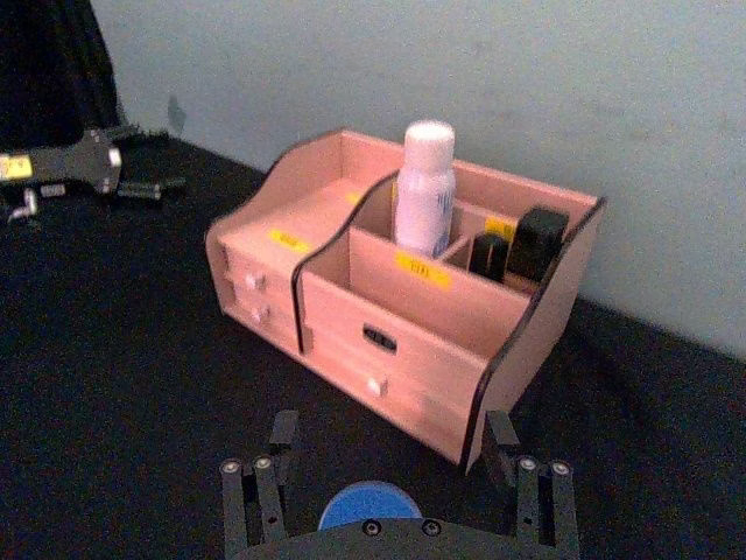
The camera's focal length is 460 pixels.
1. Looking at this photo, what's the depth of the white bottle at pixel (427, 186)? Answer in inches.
About 12.9 inches.
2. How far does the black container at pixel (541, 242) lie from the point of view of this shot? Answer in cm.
29.9 centimetres or so.
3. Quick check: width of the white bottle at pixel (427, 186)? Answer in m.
0.043 metres
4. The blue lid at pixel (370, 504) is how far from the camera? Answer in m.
I'd say 0.244 metres.
